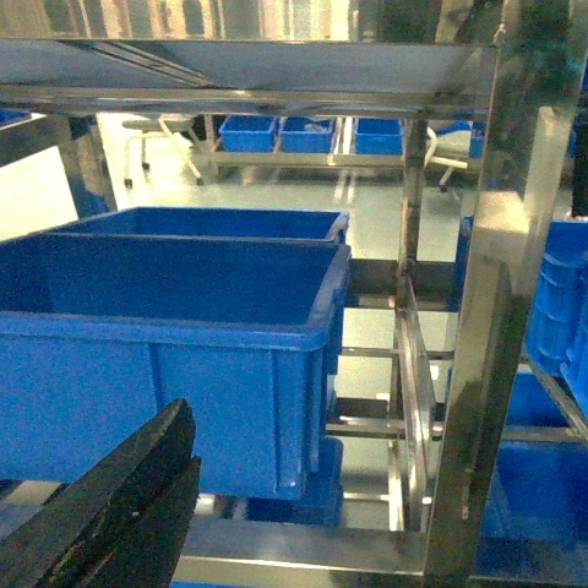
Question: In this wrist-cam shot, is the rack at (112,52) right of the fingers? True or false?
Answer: false

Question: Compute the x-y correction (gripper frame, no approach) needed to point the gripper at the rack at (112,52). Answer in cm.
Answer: 14.5 cm to the left and 5.2 cm up.

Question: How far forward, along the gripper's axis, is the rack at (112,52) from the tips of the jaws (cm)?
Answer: Approximately 23.5 cm.

